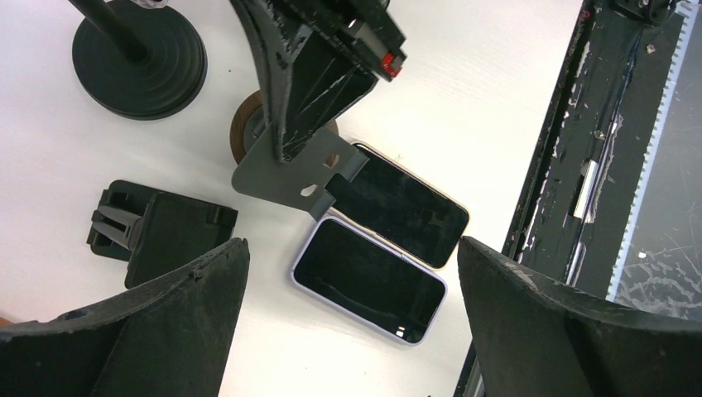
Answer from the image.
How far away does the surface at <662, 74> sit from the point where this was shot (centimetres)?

43.0 centimetres

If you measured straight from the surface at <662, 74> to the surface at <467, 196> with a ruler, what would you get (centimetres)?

29.7 centimetres

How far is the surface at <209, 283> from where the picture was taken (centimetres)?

10.8 centimetres

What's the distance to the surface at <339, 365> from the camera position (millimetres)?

352 millimetres

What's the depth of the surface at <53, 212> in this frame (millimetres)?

318 millimetres

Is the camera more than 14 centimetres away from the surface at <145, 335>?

no

